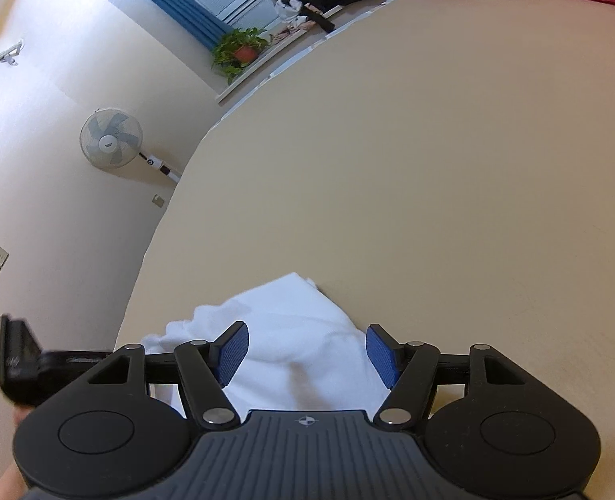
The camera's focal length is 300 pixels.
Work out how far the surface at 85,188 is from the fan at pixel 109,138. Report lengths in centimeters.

approx. 33.4 centimeters

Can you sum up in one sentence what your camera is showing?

A crumpled white cloth lies on a broad beige surface in front of my black gripper, with a pale wall and a window ledge in the background.

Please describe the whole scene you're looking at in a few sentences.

The view is tilted and mostly filled by a plain beige surface, with a rumpled white cloth near my two black gripper fingers. Another dark mechanical part reaches in from the left edge. In the background there is a pale wall with a fan, and a leafy potted plant on a ledge near something blue that looks like a curtain.

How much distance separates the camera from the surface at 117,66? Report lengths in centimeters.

approx. 137.6 centimeters

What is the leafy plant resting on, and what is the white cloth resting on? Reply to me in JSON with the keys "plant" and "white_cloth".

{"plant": "on a window ledge", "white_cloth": "on the beige surface"}

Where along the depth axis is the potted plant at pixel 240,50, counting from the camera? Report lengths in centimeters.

approx. 169.4 centimeters

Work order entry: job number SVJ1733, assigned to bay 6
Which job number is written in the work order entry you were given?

The job number is SVJ1733.

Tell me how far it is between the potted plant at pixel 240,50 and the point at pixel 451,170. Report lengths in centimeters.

approx. 201.0 centimeters

